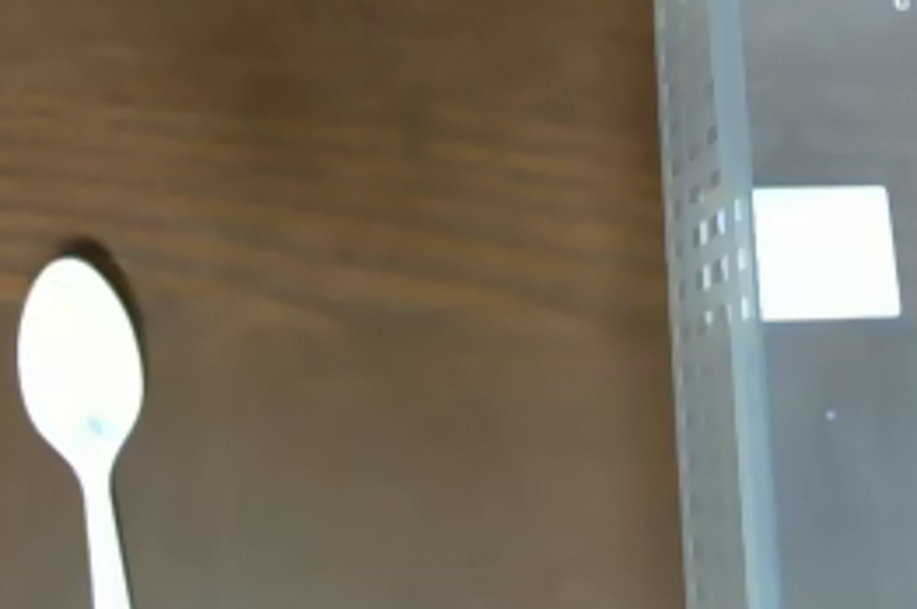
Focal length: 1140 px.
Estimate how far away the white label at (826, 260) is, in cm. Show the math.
True size ~ 4.6 cm
Endpoints: (826, 187), (826, 320)
Size in pixels = 320 - 187 = 133 px
Depth = focal length * true size / size in pixels = 1140 * 4.6 / 133 = 39.4 cm
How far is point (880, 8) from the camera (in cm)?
40.2
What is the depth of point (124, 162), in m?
0.38
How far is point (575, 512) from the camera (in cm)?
36.9
